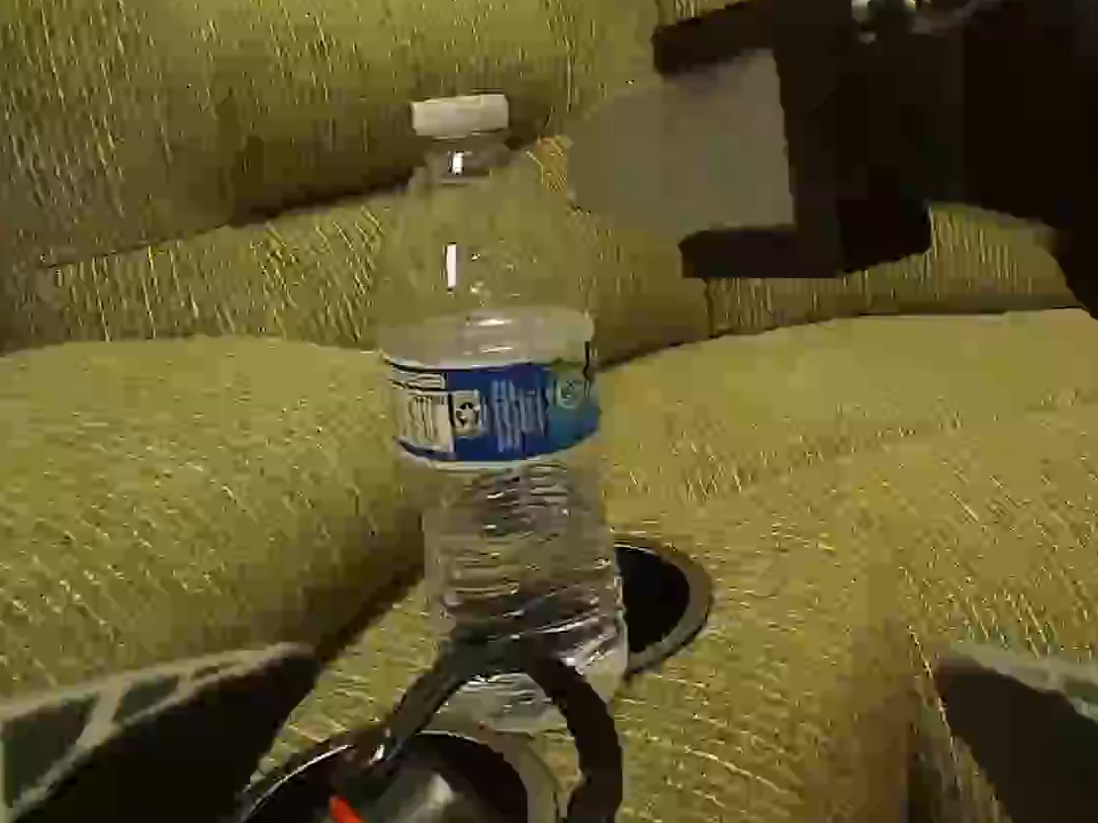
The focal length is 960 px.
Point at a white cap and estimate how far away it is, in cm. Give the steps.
Location: (467, 115)
Edges: (412, 121), (509, 110)
Size in pixels = √((509 - 412)² + (121 - 110)²) = 98 px
Physical size ≈ 2.8 cm
Depth = focal length × physical size / size in pixels = 960 × 2.8 / 98 = 27.4 cm
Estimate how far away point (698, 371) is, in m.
0.802
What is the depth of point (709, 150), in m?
0.144
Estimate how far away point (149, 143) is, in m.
0.644
